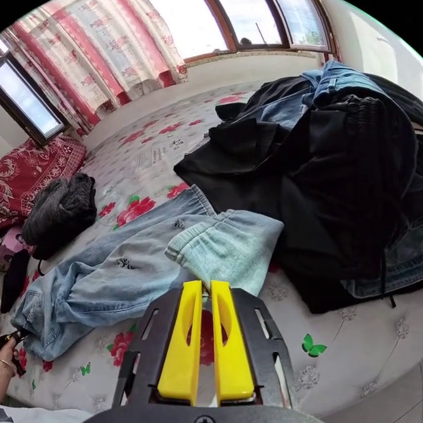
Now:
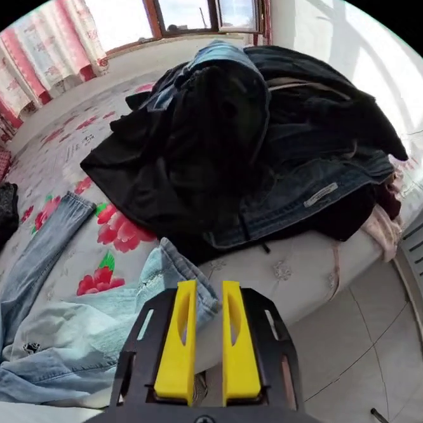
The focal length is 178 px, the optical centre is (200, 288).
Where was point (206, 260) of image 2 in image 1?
[337, 307]
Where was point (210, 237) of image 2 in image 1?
[351, 285]
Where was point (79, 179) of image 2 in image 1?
[173, 183]
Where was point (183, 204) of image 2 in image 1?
[333, 243]
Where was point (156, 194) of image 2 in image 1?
[291, 221]
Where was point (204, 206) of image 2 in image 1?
[353, 249]
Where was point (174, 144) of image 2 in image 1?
[318, 168]
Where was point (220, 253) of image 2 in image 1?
[353, 302]
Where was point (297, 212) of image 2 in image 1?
out of view
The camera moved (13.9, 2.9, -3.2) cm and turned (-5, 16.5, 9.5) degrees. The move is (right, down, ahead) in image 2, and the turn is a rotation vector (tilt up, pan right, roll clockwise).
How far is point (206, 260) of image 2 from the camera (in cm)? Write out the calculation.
Match in image 1: (337, 307)
Lens distortion: too large to triangulate
Depth by eye ≈ 33.1 cm
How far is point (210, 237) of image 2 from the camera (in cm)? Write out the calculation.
Match in image 1: (351, 285)
Lens distortion: too large to triangulate
Depth by eye ≈ 30.7 cm
